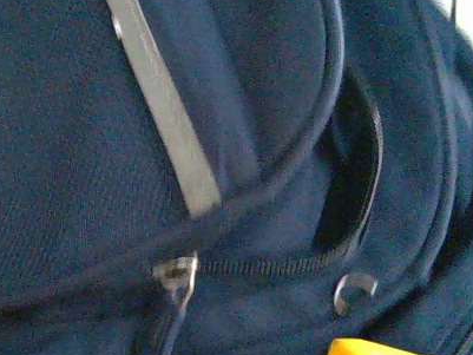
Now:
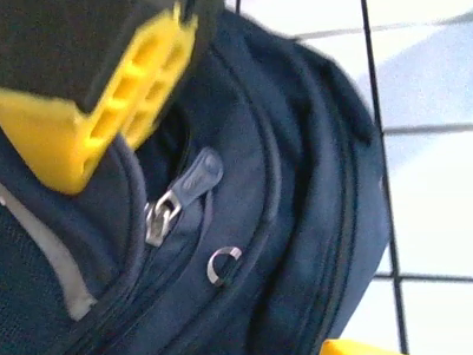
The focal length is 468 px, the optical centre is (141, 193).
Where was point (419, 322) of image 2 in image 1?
out of view
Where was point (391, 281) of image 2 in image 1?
hidden
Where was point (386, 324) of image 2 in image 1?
hidden
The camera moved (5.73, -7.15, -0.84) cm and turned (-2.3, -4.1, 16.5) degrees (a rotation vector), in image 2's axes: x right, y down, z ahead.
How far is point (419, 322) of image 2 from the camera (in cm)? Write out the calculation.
In image 1: out of view, so can't triangulate
Depth: about 23.5 cm
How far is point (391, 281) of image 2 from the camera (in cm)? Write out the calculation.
In image 1: hidden, so can't triangulate
Depth: about 25.0 cm
